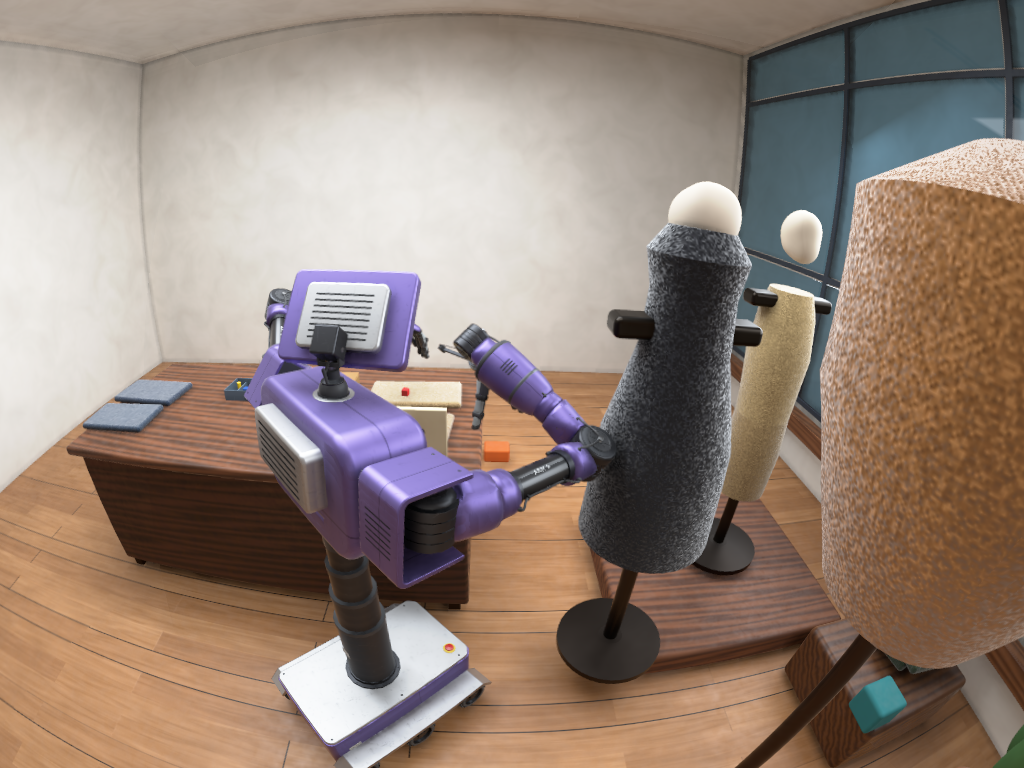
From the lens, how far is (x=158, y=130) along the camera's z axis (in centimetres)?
350.0

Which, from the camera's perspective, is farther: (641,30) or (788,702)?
(641,30)

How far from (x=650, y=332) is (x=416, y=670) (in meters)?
1.401

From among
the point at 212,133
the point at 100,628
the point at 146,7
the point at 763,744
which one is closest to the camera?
the point at 763,744

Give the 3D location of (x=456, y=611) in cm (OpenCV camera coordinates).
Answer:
(-26.5, 108.8, 205.5)

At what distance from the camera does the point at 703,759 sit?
1319mm

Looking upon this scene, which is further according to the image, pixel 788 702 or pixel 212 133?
pixel 212 133

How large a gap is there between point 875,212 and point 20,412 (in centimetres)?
494.1

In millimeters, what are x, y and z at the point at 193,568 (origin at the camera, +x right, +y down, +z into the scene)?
(-1656, 959, 1917)

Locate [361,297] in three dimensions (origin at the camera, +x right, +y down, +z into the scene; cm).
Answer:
(-35.2, -20.2, 104.7)

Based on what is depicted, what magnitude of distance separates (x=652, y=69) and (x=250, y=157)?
3.996 m

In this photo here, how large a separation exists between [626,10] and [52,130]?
5146 mm

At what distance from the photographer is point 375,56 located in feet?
11.420

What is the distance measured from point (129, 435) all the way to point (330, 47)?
12.489 ft

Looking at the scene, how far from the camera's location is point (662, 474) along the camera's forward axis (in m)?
1.149

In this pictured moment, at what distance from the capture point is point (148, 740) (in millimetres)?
1094

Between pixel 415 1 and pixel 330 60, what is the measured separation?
3.309ft

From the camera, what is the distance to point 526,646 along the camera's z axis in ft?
6.191

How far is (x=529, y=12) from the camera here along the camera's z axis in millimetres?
3297

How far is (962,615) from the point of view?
0.989 ft

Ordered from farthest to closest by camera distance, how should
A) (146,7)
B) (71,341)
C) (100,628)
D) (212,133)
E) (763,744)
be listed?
(212,133), (71,341), (146,7), (100,628), (763,744)

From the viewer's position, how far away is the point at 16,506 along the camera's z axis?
2.005m

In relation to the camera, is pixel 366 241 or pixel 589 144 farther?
pixel 366 241
